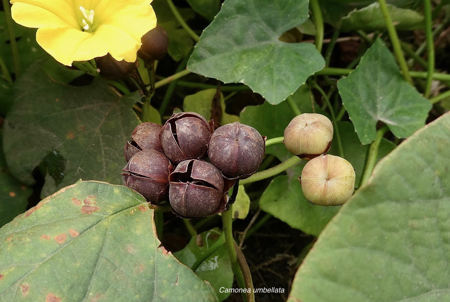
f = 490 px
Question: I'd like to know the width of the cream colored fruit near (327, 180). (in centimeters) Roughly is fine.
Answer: 1 cm

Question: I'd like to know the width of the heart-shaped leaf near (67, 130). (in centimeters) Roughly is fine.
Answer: 3 cm

